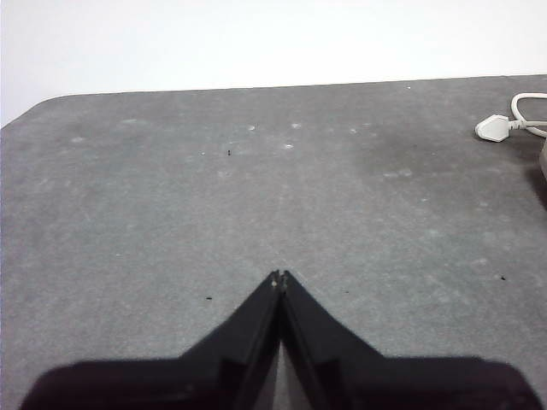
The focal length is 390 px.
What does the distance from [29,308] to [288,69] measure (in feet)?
1.880

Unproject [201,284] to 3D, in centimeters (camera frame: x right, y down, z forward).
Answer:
(-5.9, 5.9, 28.9)

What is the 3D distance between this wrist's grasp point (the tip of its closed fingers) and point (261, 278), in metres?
0.172

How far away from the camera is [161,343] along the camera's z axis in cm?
24.6

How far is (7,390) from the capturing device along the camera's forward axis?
0.725 feet

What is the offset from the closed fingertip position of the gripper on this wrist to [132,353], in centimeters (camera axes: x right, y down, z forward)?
(-9.2, 6.2, 11.8)

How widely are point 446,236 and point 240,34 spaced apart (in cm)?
51.2

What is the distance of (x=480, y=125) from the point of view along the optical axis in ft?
1.615

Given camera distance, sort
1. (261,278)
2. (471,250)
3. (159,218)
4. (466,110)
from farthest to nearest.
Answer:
(466,110) > (159,218) > (471,250) > (261,278)

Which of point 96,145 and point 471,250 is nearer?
point 471,250

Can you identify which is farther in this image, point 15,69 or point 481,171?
point 15,69

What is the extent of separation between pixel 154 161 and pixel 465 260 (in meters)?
0.351

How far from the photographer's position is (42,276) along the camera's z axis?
301mm

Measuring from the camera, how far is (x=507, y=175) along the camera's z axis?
0.417 m

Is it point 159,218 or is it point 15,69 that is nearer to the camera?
point 159,218

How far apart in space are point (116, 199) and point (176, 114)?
9.76 inches

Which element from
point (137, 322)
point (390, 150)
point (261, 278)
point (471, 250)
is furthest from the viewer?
point (390, 150)

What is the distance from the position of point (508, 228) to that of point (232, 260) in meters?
0.240

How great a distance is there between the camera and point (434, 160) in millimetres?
451

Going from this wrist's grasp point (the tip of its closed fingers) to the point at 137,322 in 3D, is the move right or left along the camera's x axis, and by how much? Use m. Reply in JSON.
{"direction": "left", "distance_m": 0.096}

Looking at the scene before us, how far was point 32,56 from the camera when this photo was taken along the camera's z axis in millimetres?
664

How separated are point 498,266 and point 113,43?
66.4 cm

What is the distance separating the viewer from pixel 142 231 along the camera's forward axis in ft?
1.136

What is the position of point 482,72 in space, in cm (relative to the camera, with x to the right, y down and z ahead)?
(38.4, -25.4, 74.0)

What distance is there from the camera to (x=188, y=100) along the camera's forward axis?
2.156 feet

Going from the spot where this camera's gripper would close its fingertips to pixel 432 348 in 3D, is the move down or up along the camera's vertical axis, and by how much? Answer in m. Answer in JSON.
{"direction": "down", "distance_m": 0.058}

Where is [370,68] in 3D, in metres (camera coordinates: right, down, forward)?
(0.167, -0.253, 0.719)
